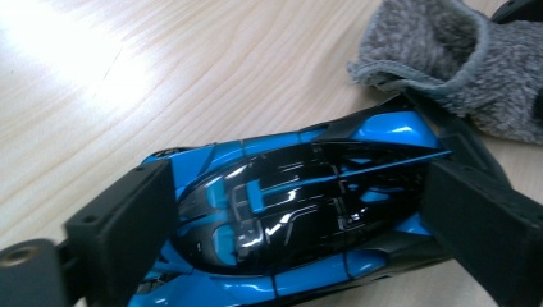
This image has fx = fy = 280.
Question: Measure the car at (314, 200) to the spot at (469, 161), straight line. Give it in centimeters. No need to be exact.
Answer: Roughly 6 cm

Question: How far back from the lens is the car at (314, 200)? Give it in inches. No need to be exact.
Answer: Roughly 4 in

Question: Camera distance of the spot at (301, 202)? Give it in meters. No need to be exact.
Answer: Roughly 0.09 m

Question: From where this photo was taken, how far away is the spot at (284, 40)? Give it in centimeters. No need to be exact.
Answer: Roughly 19 cm

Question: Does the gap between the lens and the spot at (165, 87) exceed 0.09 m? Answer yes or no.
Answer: Yes

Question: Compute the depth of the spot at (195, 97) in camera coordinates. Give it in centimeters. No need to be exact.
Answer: Roughly 16 cm

